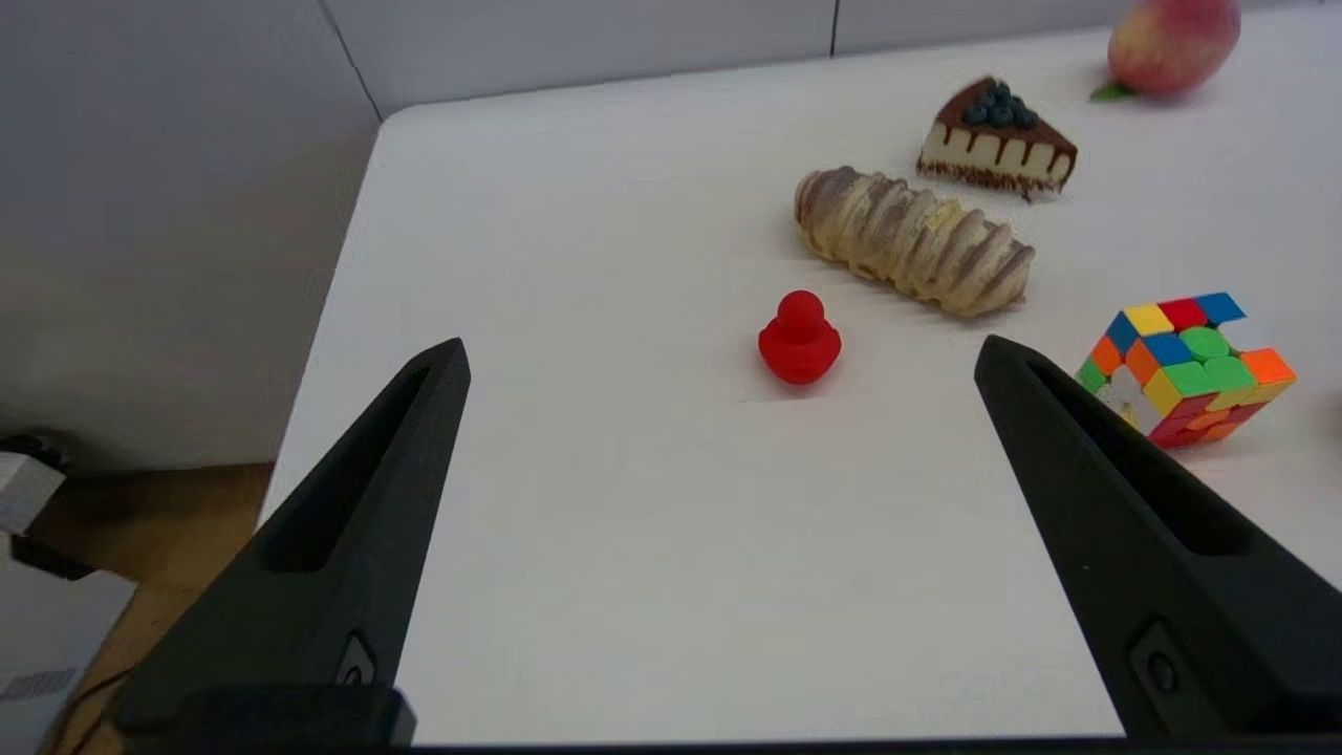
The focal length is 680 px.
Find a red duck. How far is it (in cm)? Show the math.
Pixel: (800, 339)
Edge pixels: (777, 378), (824, 307)
Span in the image = √((824 − 777)² + (378 − 307)²) = 85 px
True span ≈ 4.7 cm
Distance from the camera = focal length × true span / span in the image = 680 × 4.7 / 85 = 37.6 cm
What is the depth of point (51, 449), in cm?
101.6
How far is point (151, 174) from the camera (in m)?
0.617
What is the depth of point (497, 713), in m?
0.306
